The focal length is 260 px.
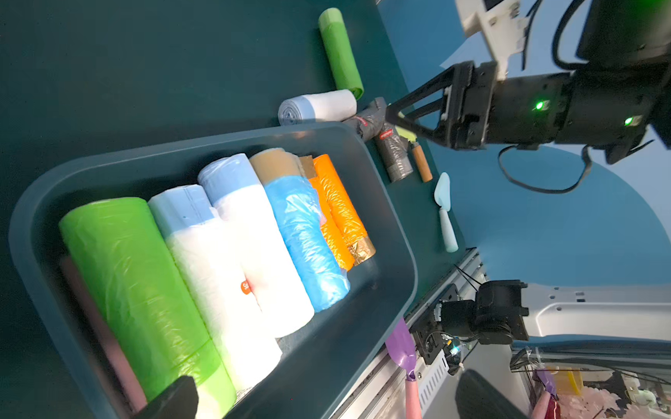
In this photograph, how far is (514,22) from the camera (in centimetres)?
25.8

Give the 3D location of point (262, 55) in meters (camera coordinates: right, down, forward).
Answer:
(-0.105, -0.202, 0.382)

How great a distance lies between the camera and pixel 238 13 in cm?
37.3

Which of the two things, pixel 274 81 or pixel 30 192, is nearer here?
pixel 30 192

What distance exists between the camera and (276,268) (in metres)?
0.21

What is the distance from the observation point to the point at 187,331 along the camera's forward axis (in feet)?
0.50

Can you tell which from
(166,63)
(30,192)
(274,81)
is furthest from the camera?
(274,81)

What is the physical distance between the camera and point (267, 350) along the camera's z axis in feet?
0.61

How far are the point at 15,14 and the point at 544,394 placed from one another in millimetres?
1176

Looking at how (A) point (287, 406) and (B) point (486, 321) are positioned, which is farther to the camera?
(B) point (486, 321)

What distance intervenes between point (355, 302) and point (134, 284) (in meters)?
0.28

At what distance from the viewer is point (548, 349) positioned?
0.66 meters

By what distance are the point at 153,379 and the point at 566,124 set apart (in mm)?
354

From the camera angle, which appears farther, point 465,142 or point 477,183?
point 477,183

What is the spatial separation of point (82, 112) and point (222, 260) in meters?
0.18

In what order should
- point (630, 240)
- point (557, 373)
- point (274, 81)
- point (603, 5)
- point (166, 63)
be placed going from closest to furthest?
1. point (603, 5)
2. point (166, 63)
3. point (274, 81)
4. point (630, 240)
5. point (557, 373)

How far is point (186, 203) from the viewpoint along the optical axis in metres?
0.18

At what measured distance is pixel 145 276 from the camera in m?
0.15

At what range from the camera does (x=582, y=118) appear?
229mm

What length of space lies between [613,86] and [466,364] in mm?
504

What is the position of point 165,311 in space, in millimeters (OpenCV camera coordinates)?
(-102, 58, 148)

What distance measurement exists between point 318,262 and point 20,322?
21.3cm

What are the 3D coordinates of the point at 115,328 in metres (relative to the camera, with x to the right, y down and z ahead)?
(-0.125, 0.063, 0.137)
